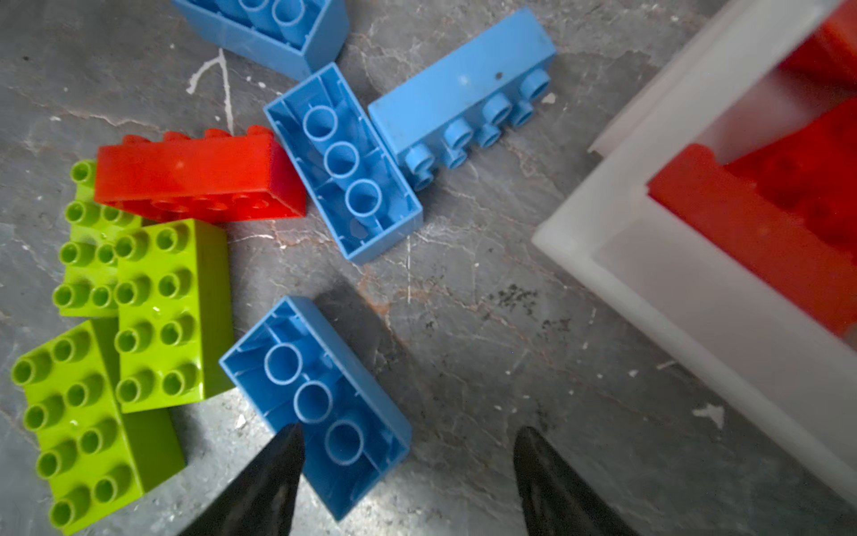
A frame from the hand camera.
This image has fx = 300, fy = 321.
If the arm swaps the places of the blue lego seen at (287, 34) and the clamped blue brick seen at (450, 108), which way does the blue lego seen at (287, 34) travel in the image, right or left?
Right

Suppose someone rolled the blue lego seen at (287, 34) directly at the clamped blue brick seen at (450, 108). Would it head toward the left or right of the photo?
Right

